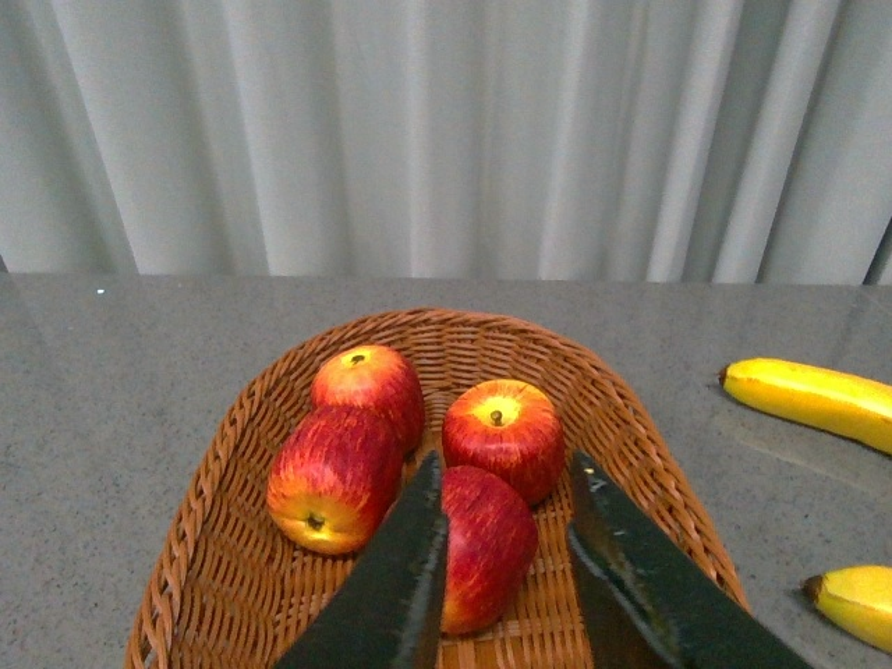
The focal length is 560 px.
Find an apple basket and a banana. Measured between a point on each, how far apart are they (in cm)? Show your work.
Apple basket: pixel (233, 591), depth ≈ 25.3 cm
Banana: pixel (846, 404), depth ≈ 38.0 cm
Gap in the image plane ≈ 38.1 cm
Depth gap = 38.0 - 25.3 = 12.7 cm
Total distance = √(gap in the image plane² + depth gap²) = √(38.1² + 12.7²) = 40.2 cm
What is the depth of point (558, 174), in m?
0.555
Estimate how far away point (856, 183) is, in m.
0.547
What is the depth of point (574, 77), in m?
0.509
